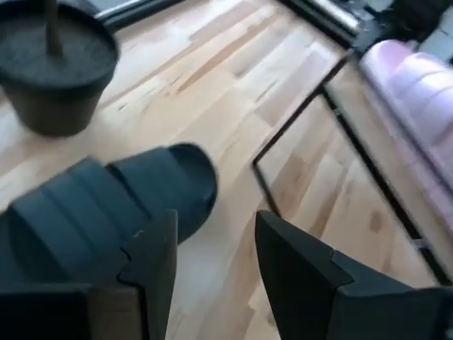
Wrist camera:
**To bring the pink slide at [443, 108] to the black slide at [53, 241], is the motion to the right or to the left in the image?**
Left

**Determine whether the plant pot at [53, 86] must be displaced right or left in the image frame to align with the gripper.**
Right

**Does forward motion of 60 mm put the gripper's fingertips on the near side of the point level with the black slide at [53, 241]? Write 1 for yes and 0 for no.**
1

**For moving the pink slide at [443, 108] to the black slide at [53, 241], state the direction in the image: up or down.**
Down

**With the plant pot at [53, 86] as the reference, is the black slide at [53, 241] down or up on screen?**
Down

